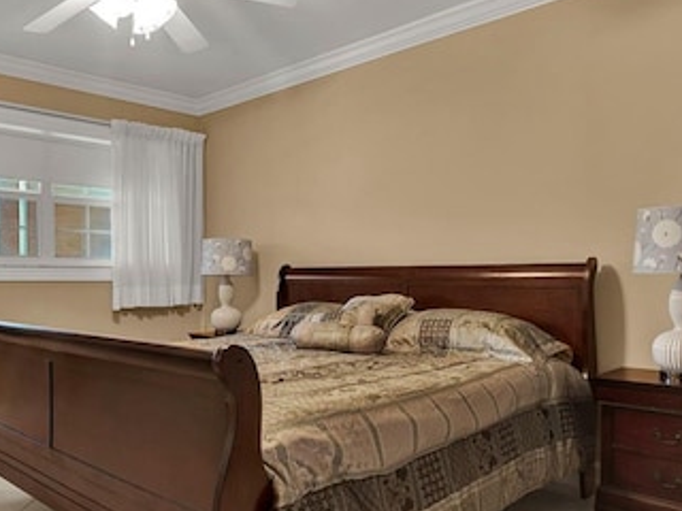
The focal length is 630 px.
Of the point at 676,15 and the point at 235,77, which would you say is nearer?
the point at 676,15

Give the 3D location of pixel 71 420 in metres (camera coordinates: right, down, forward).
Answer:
(-0.93, 0.57, 2.03)

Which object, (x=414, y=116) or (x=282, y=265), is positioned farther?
(x=282, y=265)

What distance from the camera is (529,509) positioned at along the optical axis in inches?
119

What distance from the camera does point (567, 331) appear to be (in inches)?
129

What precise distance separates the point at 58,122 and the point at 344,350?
2850mm

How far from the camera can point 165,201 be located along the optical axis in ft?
16.4

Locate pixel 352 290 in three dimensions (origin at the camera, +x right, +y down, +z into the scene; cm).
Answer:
(6, 24, 415)

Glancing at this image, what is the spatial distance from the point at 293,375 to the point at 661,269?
5.08 ft

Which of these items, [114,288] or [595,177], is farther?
[114,288]

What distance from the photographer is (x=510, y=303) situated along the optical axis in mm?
3509

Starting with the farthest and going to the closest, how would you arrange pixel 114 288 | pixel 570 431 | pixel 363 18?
pixel 114 288 → pixel 363 18 → pixel 570 431

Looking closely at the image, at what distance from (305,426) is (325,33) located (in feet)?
9.84

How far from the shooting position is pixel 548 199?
350cm

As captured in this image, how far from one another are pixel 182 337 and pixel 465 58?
9.90 feet

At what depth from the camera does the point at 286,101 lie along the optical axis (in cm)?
478

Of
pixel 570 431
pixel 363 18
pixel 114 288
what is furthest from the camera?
pixel 114 288

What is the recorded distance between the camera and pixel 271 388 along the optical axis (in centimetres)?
224

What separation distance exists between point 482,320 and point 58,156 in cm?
329

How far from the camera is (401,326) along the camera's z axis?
334 cm

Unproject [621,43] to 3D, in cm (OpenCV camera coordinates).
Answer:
(134, -103, 332)

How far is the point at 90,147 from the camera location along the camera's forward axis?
4708 millimetres

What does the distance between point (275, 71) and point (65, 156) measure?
67.5 inches
